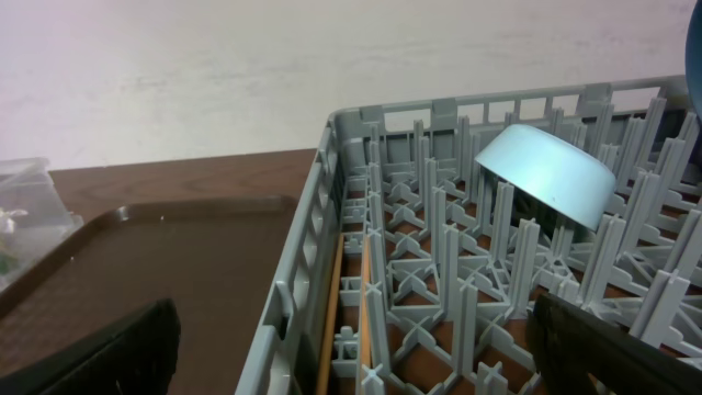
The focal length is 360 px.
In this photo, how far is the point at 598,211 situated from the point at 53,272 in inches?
22.17

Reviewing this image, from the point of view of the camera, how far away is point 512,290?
271mm

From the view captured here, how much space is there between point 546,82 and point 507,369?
47.4 centimetres

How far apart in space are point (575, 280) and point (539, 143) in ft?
0.390

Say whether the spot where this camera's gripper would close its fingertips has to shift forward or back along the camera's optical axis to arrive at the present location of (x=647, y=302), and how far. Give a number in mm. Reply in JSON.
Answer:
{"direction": "forward", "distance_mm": 105}

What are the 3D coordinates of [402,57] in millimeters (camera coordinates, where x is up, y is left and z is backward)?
(214, -84, -549)

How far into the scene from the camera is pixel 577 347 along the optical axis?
73 mm

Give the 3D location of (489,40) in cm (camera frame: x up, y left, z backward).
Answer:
(23.3, -21.2, -52.8)

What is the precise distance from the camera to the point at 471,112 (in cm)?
50.2

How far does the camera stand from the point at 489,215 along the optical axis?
1.164 ft

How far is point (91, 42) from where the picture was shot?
22.24 inches

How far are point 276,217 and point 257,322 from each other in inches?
6.35

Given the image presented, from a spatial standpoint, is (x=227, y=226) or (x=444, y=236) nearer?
(x=444, y=236)

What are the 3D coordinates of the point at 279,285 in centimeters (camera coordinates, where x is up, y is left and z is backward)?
(-5.2, 4.0, -20.6)

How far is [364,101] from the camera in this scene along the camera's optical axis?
0.588 meters

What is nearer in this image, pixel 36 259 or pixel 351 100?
pixel 36 259

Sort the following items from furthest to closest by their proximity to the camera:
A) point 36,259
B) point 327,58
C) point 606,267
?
point 327,58
point 36,259
point 606,267

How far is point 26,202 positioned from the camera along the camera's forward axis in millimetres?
436

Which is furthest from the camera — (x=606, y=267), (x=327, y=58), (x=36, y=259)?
(x=327, y=58)

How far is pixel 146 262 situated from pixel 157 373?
1.213ft

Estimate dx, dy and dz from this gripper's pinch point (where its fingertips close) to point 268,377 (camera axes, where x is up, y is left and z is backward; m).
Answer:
(-0.051, 0.037, -0.072)

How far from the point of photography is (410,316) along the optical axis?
28.3cm

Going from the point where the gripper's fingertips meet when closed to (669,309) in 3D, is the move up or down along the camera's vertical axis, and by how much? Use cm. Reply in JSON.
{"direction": "down", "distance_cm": 2.7}

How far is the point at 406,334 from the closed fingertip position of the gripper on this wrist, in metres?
0.199

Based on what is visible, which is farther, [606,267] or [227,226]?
[227,226]

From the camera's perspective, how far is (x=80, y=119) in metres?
0.635

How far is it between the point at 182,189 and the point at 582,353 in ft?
1.880
